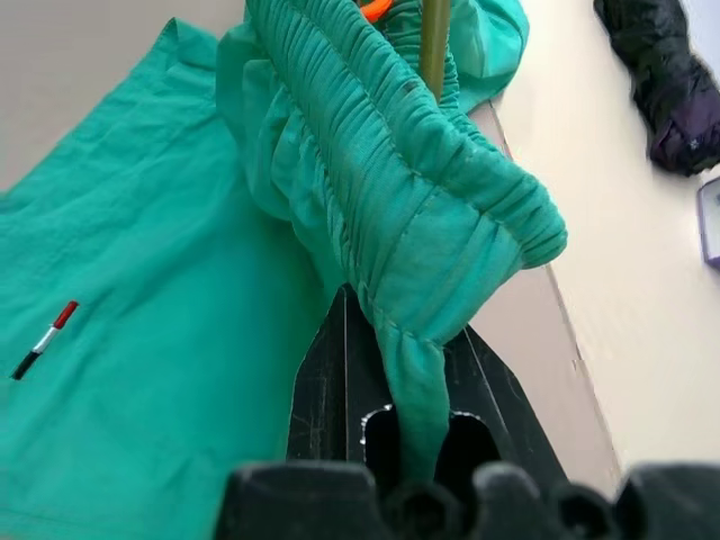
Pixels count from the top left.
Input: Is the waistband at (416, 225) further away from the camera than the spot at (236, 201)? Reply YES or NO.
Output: NO
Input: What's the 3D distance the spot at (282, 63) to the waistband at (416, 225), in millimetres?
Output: roughly 73 mm
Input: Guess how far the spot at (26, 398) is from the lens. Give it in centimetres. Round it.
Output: roughly 17 cm
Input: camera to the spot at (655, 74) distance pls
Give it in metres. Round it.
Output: roughly 0.44 m
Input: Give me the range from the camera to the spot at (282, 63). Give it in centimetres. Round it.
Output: roughly 11 cm
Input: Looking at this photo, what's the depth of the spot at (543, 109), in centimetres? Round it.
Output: roughly 39 cm
